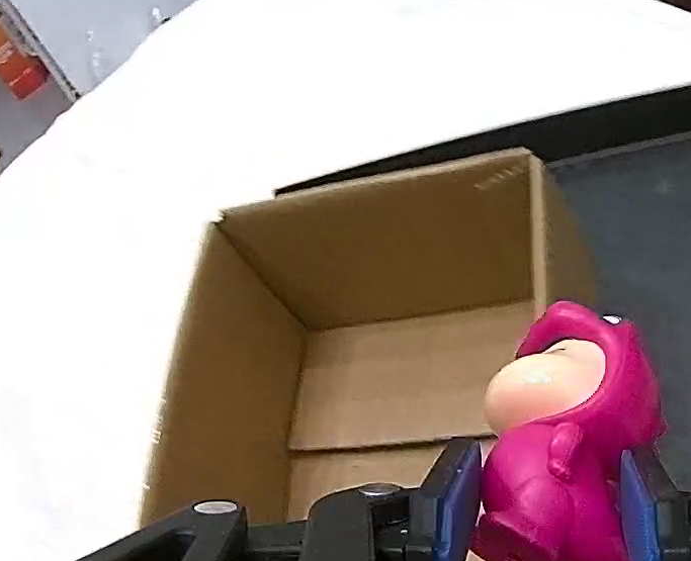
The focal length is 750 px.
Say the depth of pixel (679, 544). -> 87mm
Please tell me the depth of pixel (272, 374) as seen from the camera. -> 357mm
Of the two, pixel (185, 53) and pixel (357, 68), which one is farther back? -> pixel (185, 53)
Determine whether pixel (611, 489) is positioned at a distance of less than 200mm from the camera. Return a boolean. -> true
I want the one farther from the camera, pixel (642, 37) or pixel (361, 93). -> pixel (361, 93)
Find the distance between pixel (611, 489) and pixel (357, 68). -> 457mm
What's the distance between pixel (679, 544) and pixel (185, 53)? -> 689mm
